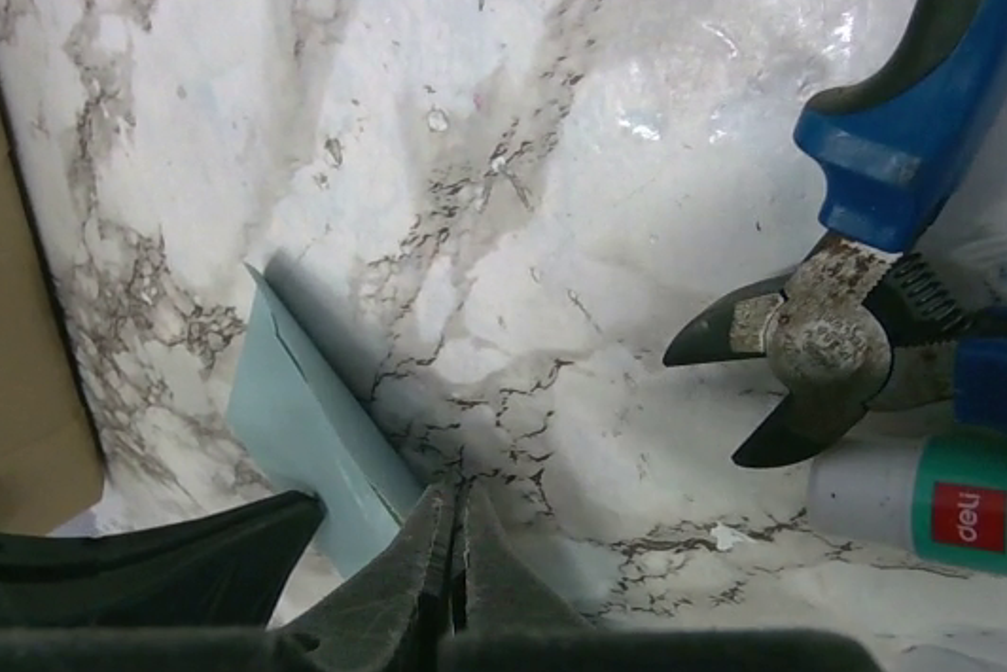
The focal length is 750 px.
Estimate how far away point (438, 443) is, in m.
0.222
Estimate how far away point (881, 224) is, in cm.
9.0
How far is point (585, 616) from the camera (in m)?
0.211
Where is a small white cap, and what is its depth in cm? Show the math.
Pixel: (860, 483)
Edges: (809, 485), (910, 496)
Apparent size = √((910 − 809)² + (496 − 485)²) = 102 px
Physical size ≈ 1.5 cm
Distance from the camera = focal length × physical size ÷ apparent size = 750 × 1.5 ÷ 102 = 11.0 cm
